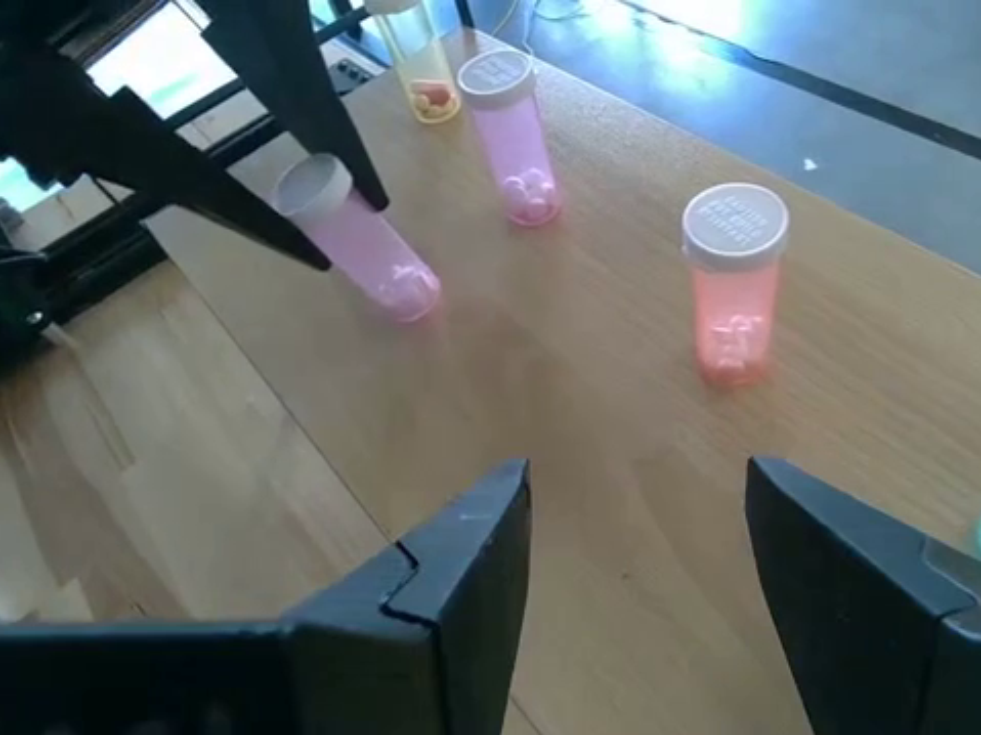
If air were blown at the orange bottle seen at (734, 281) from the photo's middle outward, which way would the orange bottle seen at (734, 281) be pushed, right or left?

right

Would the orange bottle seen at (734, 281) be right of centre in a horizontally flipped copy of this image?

no

